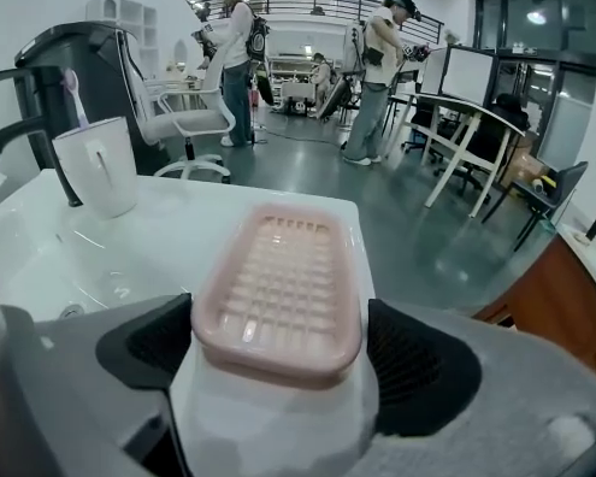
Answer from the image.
[request] Along the viewing direction, how far away is the spot at pixel (414, 169)?
(A) 5.7 feet (B) 3.1 feet
[reply] A
[request] Range to the spot at pixel (293, 169)?
(A) 8.6 feet (B) 4.5 feet
[reply] B
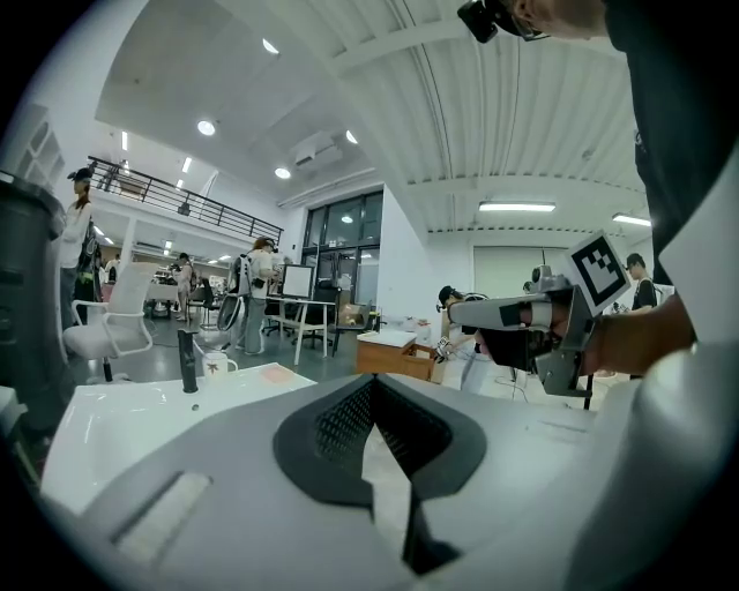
[request] Along the viewing direction, how far away is the spot at pixel (521, 290)?
(A) 5.2 feet (B) 10.1 feet
[reply] B
[request] Range to the spot at pixel (353, 217)?
(A) 8.9 feet (B) 18.3 feet
[reply] B
